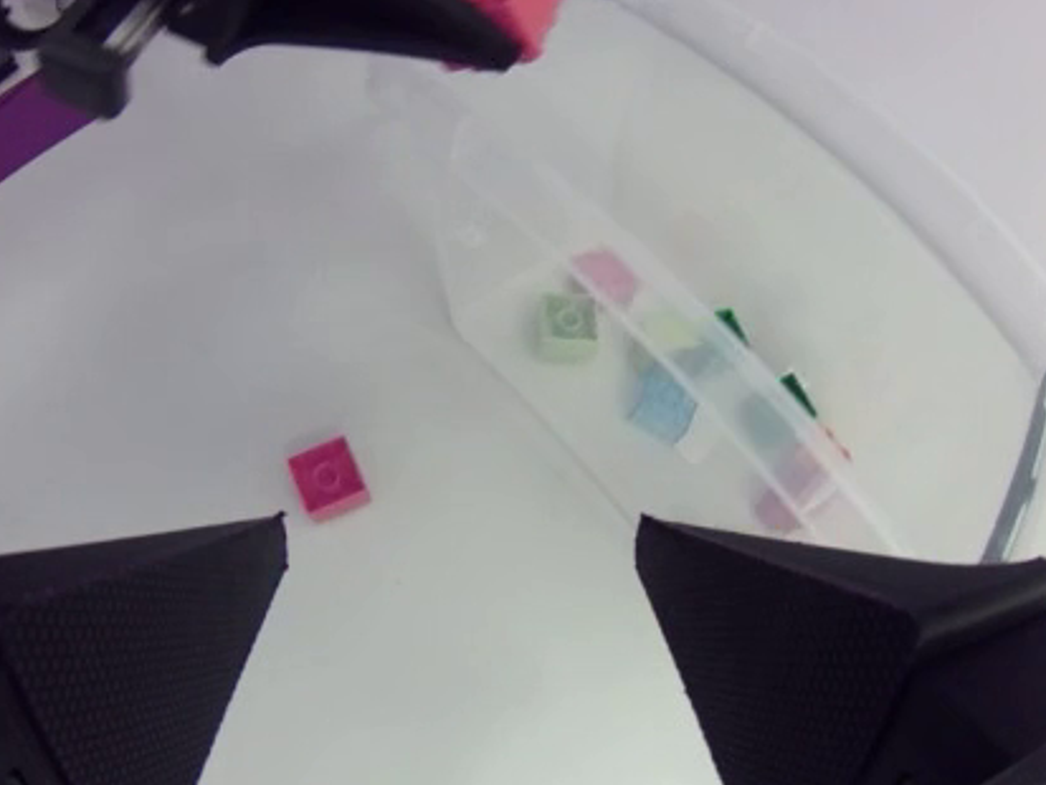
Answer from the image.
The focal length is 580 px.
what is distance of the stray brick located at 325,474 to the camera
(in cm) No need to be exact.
About 28 centimetres from the camera.
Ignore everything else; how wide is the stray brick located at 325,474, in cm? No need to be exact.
Probably around 3 centimetres.
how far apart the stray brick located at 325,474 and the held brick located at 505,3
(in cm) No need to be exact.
Looks like 22 centimetres.
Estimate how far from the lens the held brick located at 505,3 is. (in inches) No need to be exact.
Maybe 5 inches.
